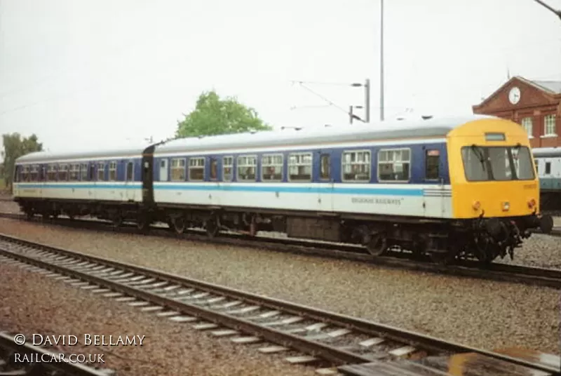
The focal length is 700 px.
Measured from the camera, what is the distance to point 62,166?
3139cm

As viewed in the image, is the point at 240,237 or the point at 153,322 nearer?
the point at 153,322

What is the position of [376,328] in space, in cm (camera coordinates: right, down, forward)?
(124, 180, 894)

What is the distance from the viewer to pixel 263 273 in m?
14.7

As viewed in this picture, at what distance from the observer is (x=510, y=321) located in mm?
9852

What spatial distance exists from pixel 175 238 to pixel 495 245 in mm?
11462

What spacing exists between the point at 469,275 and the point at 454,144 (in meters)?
2.71

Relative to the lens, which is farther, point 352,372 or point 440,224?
point 440,224

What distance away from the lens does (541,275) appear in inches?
537

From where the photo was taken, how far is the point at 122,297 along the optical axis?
12234mm

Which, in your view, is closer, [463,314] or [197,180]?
[463,314]

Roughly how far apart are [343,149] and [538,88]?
19297mm

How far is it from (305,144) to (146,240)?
22.8ft

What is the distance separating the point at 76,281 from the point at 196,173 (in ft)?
29.9

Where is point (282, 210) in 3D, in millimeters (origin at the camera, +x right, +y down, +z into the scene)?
(67, 622, 19016)

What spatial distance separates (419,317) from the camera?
10234mm

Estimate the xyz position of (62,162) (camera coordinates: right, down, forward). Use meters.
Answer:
(-9.87, -1.16, 31.45)

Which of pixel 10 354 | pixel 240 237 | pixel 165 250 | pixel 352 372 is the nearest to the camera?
pixel 352 372

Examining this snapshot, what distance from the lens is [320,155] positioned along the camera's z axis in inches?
701

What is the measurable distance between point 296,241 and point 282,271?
6386mm

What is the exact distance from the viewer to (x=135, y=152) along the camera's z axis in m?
26.1

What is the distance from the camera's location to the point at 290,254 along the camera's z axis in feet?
58.9

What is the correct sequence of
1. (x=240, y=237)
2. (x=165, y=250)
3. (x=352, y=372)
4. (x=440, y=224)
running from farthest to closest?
(x=240, y=237), (x=165, y=250), (x=440, y=224), (x=352, y=372)
